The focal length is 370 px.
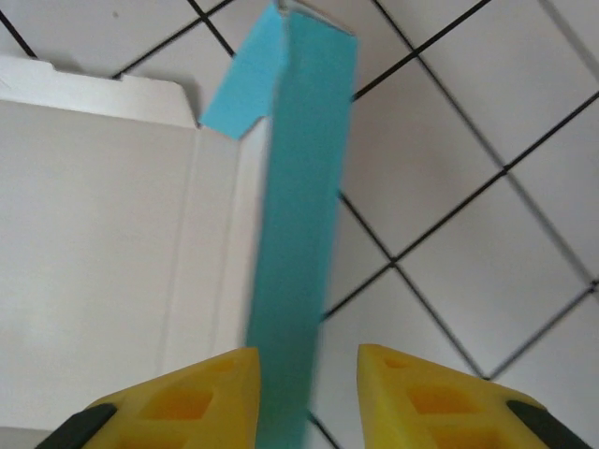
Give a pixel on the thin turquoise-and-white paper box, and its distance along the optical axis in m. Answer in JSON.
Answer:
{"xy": [112, 243], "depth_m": 0.223}

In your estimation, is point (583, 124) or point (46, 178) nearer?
point (46, 178)

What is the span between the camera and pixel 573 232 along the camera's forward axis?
0.250 m

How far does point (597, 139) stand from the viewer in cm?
25.5

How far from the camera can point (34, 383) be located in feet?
0.707

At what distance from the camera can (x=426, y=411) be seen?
0.227 ft

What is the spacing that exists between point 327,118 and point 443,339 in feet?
0.610

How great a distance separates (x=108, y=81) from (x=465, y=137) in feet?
0.765

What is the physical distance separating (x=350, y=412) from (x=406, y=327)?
64mm

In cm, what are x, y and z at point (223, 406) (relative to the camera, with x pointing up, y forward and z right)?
(-3.0, 6.3, -1.3)

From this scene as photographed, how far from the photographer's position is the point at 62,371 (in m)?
0.217

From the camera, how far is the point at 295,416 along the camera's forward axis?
0.106 meters

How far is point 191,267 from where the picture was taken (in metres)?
0.227

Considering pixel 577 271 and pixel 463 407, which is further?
pixel 577 271

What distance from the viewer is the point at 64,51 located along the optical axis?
0.227 m

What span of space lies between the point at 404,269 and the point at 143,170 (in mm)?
176

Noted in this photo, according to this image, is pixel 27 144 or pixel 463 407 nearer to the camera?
pixel 463 407

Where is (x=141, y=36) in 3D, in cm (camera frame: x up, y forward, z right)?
(12.1, 23.2, -10.0)
